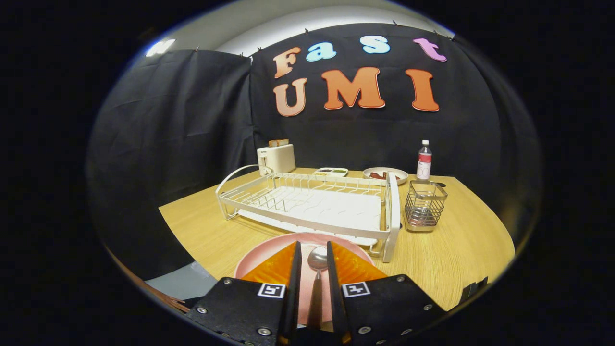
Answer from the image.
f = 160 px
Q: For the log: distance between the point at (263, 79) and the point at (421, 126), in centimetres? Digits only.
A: 112.3
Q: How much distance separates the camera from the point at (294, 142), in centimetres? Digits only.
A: 97.5
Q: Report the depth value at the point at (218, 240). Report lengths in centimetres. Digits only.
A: 26.6
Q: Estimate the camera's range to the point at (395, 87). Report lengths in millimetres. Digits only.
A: 587
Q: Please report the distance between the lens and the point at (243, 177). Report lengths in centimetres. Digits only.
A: 77.8
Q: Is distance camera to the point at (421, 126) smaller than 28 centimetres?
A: No
